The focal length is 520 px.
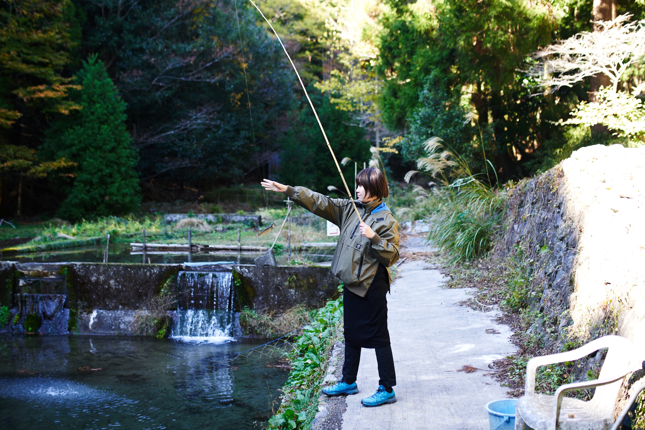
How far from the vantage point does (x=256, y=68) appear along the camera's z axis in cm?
2610

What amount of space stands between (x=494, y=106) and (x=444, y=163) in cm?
652

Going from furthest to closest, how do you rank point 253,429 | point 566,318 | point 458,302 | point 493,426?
point 458,302 > point 253,429 > point 566,318 > point 493,426

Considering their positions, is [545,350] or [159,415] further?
[159,415]

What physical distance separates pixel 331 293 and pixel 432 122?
25.5 feet

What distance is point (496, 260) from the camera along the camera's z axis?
753cm

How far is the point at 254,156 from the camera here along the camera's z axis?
94.7 ft

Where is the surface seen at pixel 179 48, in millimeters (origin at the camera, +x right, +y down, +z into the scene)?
(-6101, -7098, 22427)

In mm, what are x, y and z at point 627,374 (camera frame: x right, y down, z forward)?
(1479, 771, 2526)

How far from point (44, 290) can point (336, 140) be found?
21.2 metres

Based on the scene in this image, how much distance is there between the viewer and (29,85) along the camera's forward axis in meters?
18.2

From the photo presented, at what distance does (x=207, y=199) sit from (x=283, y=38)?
961 cm

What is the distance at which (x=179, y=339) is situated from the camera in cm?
868

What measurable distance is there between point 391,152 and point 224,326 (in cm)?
2033

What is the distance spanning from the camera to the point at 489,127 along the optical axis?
579 inches

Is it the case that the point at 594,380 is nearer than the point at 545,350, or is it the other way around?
the point at 594,380

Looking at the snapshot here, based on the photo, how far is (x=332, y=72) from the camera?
81.9ft

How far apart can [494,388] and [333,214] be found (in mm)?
1748

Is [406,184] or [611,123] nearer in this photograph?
[611,123]

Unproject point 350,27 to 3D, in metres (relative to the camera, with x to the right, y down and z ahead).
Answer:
(1.24, -8.22, 22.96)

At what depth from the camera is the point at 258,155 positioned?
29.6 meters

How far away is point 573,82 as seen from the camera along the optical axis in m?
11.5

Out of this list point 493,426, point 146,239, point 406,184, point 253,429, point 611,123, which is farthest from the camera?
point 406,184
